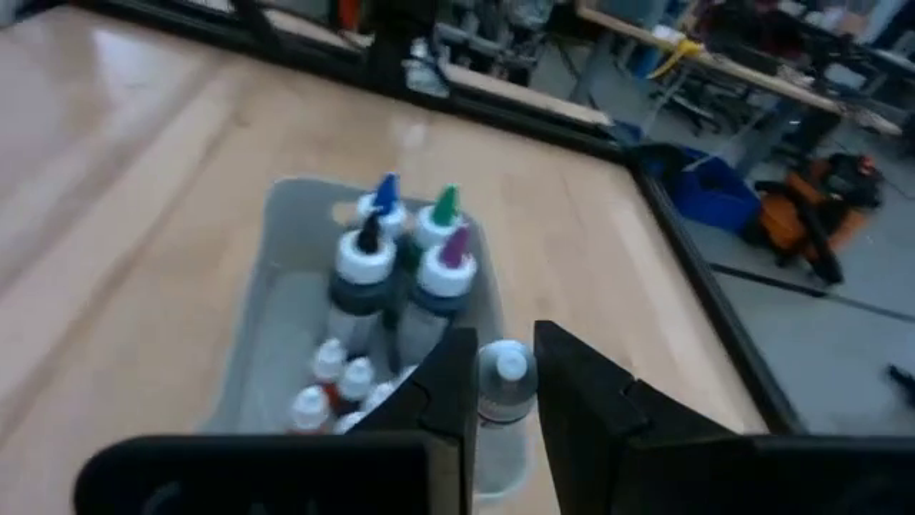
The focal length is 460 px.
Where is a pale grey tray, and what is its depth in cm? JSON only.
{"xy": [283, 309], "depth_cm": 31.2}
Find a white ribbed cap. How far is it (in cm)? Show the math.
Position in the image: (309, 412)
Endpoints: (290, 409), (329, 409)
Apparent size = 329 - 290 = 39 px
True size: about 1.9 cm
Distance from the camera = focal length * true size / apparent size = 460 * 1.9 / 39 = 22.4 cm
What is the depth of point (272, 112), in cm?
48.9
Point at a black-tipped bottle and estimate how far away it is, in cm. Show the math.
Position in the image: (366, 251)
Endpoints: (330, 278), (391, 290)
Apparent size = sqrt((391 - 330)^2 + (290 - 278)^2) = 62 px
True size: about 3.3 cm
Distance from the camera = focal length * true size / apparent size = 460 * 3.3 / 62 = 24.5 cm
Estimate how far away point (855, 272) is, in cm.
269.4
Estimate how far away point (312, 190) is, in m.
0.308
